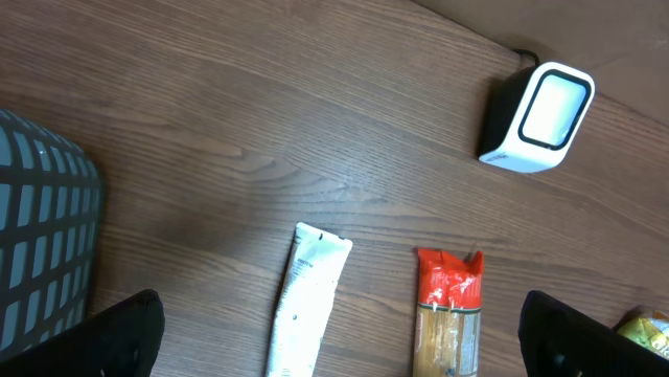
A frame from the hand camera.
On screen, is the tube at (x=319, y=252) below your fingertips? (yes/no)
no
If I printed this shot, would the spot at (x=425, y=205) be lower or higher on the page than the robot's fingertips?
higher
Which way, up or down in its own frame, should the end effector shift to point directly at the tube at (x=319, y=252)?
down
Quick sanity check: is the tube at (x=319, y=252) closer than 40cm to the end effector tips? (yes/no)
yes
